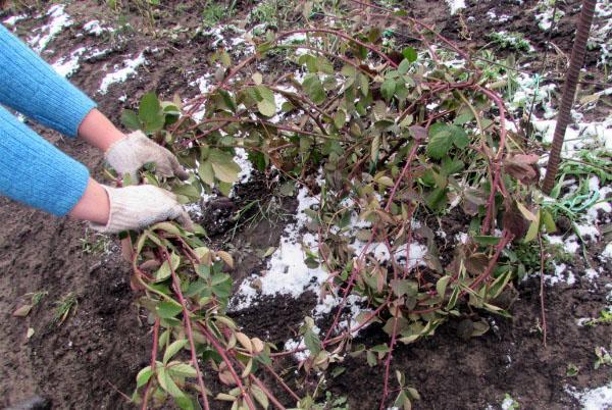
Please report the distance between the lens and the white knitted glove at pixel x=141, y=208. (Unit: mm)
1220 millimeters
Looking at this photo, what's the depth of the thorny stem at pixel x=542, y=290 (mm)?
1348 millimeters
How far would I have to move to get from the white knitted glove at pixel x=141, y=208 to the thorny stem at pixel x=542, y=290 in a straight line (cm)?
78.2 centimeters
